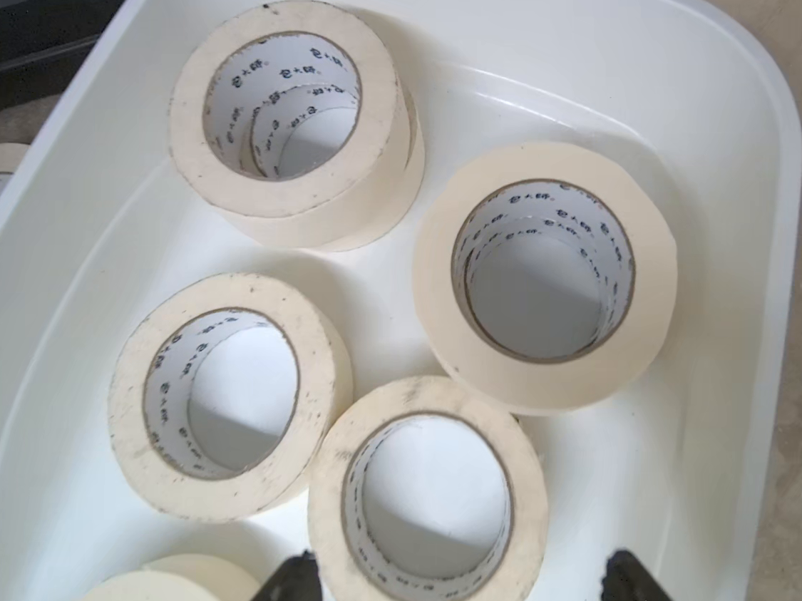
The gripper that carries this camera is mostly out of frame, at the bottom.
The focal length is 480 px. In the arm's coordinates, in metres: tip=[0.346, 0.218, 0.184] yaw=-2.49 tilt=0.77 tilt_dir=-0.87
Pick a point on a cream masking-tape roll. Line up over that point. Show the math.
Cream masking-tape roll: pixel (204, 482)
Spot straight below the gripper: (472, 512)
Offset right in the image: about -0.127 m
Offset up in the image: about 0.013 m
Image right, in the arm's axes = (cos(yaw), sin(yaw)) = (cos(-2.49), sin(-2.49)) = (-0.795, -0.606)
Image up, in the arm's axes = (-sin(yaw), cos(yaw)) = (0.606, -0.795)
Move = offset right * image right + offset up * image up = -0.127 * (-0.795, -0.606) + 0.013 * (0.606, -0.795) = (0.109, 0.067) m
Goal = tip + move = (0.346, 0.218) + (0.109, 0.067) = (0.455, 0.285) m
Length of the move = sqrt(0.109^2 + 0.067^2) = 0.128 m
Lined up before the move (within 0.02 m)? 0.128 >= 0.02, so no
